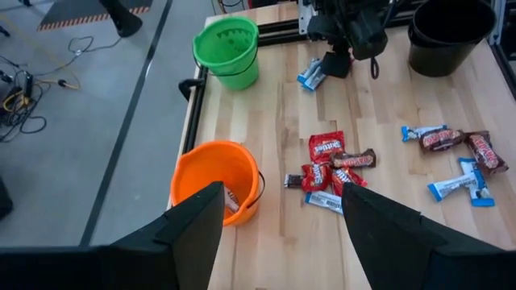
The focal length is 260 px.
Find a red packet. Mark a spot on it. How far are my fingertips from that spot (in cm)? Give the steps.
Where the fingertips would meet: pixel (284, 193), depth: about 11.0 cm
Red packet: pixel (325, 143), depth: about 59.0 cm
Ahead = object depth - fingertip depth = 59.0 - 11.0 = 48.0 cm
Right of the fingertips: about 13.7 cm
Down from the fingertips: about -2.8 cm
Distance = sqrt(ahead^2 + right^2 + down^2) = sqrt(48.0^2 + 13.7^2 + (-2.8)^2) = 50.0 cm
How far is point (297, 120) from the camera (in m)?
0.644
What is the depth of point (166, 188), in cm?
162.1
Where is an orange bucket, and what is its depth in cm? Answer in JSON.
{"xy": [219, 161], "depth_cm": 54.7}
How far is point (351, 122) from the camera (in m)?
0.609
